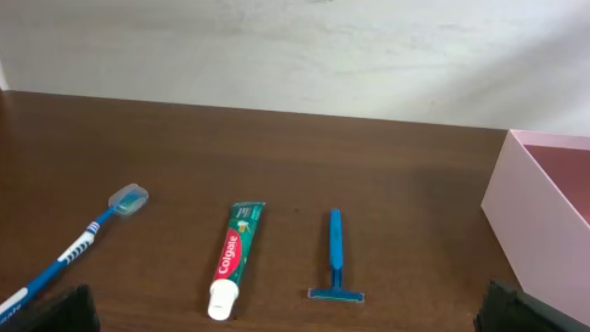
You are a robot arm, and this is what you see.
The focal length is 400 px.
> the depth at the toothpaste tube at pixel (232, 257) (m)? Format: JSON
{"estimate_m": 0.314}
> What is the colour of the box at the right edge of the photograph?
Pink
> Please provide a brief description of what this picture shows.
Several personal care items and part of an open container are arranged on a wooden surface in front of a pale wall.
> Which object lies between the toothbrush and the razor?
The toothpaste tube
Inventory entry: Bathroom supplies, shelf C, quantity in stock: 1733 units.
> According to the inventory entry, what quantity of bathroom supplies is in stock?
1733 units
